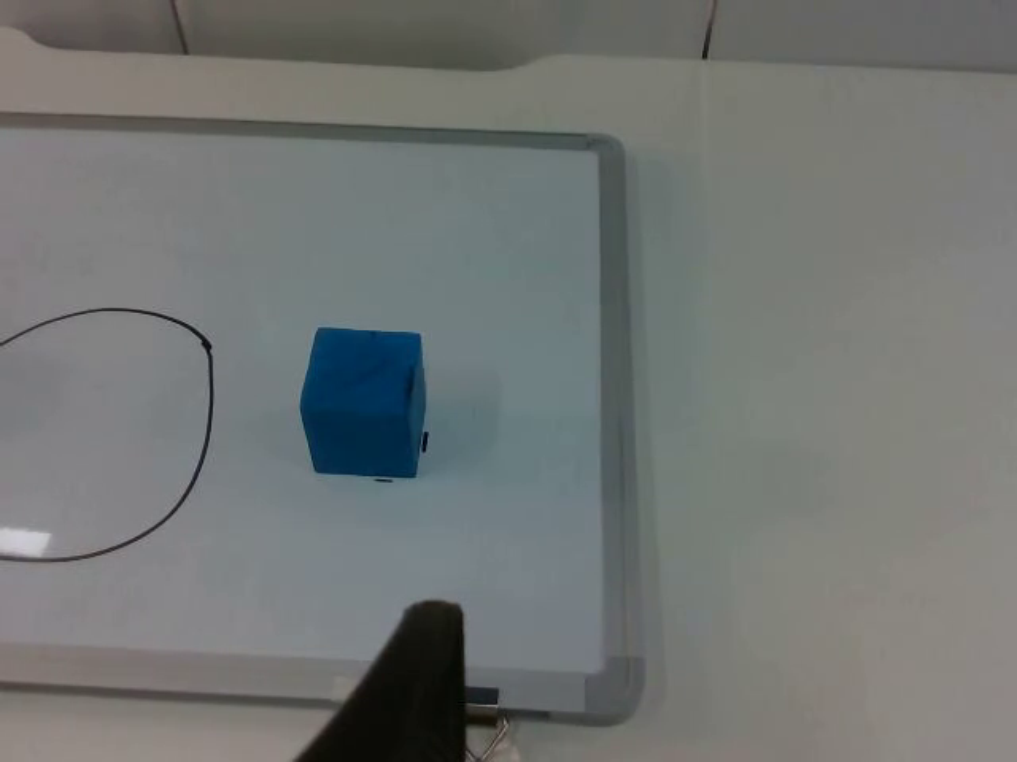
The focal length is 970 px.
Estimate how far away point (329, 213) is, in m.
0.589
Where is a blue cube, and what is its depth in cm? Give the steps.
Position in the image: (367, 400)
Edges: (360, 476), (368, 331)
Size in pixels = sqrt((368 - 360)**2 + (476 - 331)**2) = 145 px
Actual size ~ 6.9 cm
Distance = focal length * actual size / size in pixels = 970 * 6.9 / 145 = 46.2 cm
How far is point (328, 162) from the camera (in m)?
0.622
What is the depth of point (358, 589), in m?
0.424
